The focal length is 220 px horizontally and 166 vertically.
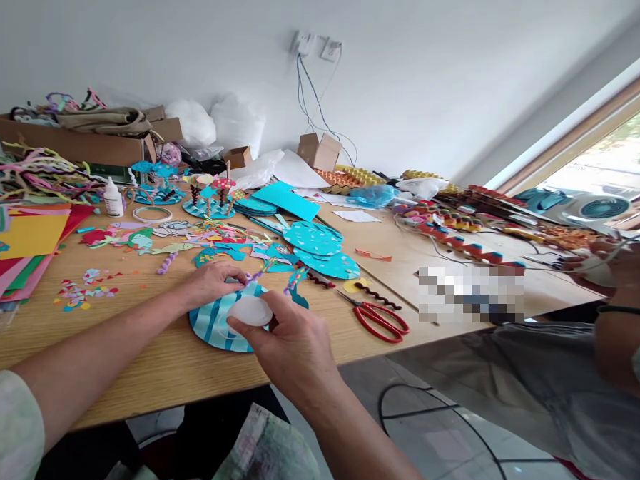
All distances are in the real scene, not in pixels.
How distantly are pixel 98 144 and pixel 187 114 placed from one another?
1.569ft

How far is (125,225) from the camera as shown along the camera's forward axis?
358 mm

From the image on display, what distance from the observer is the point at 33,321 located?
0.527ft

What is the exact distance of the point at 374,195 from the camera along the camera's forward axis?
3.686 ft

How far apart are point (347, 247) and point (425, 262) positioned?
21.5 cm

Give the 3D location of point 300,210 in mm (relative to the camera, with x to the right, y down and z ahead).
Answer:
(-60, -124, 733)

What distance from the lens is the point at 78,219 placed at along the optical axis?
30.2cm

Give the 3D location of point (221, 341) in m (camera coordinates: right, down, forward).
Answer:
(-0.113, 0.163, 0.251)

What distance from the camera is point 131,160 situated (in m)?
0.442

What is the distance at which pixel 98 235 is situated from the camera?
303mm

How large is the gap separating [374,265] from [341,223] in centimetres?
26.1

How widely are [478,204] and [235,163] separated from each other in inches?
56.72

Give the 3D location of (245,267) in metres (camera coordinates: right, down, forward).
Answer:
(-0.133, 0.069, 0.401)

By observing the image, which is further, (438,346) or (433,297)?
(438,346)

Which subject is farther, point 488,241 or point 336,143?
point 336,143

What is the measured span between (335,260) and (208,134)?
0.828 m

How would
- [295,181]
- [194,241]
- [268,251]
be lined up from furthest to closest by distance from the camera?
[295,181]
[268,251]
[194,241]

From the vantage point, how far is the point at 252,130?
96.4 centimetres

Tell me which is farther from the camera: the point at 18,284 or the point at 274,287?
the point at 274,287

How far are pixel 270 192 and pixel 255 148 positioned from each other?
475mm

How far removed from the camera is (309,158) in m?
1.219

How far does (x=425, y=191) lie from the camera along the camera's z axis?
147.5 centimetres

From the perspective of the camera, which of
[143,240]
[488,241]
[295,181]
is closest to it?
[143,240]
